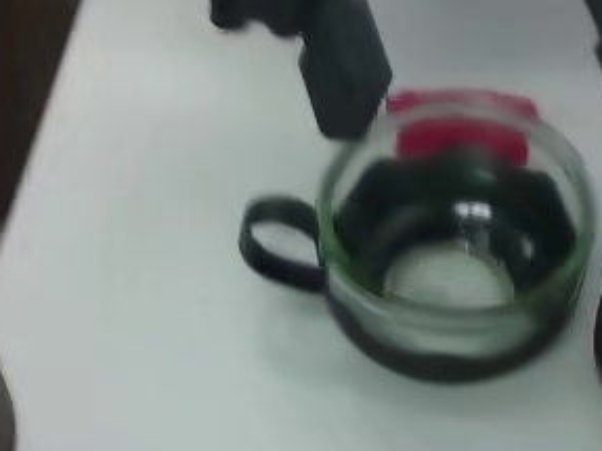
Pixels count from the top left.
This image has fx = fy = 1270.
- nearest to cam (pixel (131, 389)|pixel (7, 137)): Pixel (131, 389).
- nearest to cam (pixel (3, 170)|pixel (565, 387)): Pixel (565, 387).
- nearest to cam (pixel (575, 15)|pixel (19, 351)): Pixel (19, 351).
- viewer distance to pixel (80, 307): 391 millimetres.
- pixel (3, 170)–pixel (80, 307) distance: 356 millimetres.
